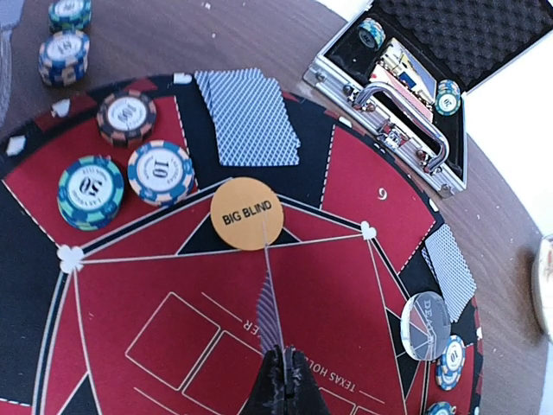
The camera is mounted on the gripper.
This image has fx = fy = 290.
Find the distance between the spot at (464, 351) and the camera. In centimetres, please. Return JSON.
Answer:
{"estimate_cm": 21.9}
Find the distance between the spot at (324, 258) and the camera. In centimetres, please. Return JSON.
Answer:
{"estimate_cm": 20.0}
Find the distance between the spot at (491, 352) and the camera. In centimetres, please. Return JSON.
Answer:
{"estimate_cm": 25.1}
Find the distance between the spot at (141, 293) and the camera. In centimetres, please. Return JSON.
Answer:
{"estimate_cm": 14.3}
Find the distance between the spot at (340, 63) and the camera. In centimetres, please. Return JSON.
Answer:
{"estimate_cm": 24.3}
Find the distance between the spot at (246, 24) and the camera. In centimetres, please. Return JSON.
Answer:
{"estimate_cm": 26.8}
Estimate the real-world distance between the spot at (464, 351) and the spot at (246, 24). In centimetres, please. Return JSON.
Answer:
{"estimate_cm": 39.5}
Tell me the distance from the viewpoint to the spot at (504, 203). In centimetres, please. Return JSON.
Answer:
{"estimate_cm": 38.6}
